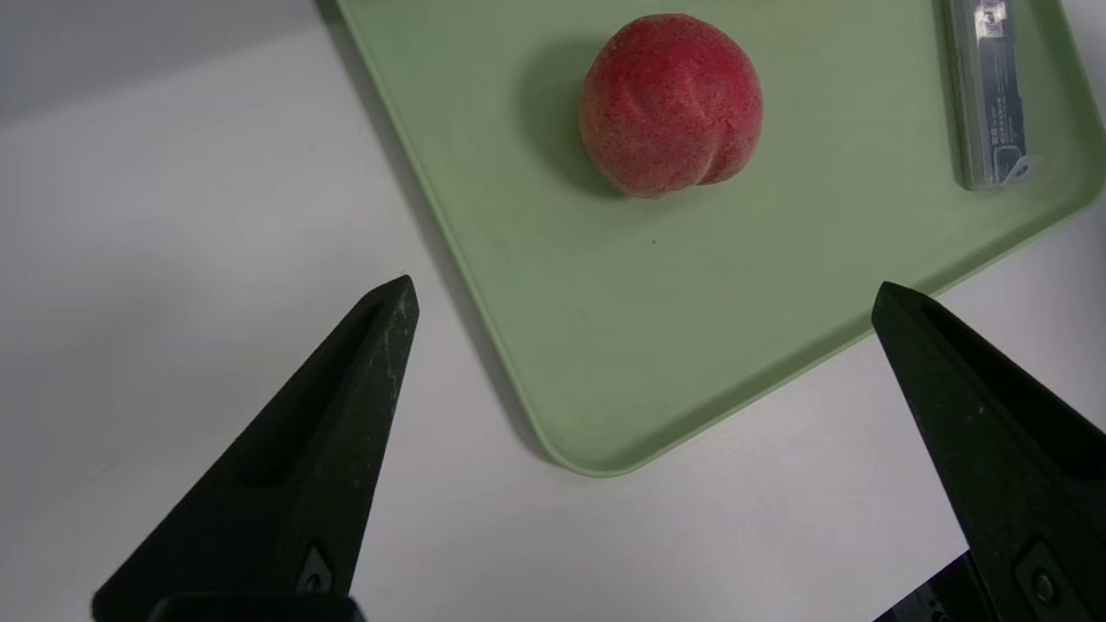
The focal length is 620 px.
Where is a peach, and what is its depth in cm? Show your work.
Position in the image: (670, 109)
Opposite edges: (579, 124), (758, 80)
Apparent size = sqrt((758 - 579)^2 + (124 - 80)^2) = 184 px
Physical size: about 7.0 cm
Depth = focal length * physical size / apparent size = 620 * 7.0 / 184 = 23.6 cm
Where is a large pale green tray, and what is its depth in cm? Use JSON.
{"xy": [661, 305], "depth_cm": 28.7}
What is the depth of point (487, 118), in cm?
26.7
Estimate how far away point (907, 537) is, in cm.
32.6
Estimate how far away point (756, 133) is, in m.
0.236
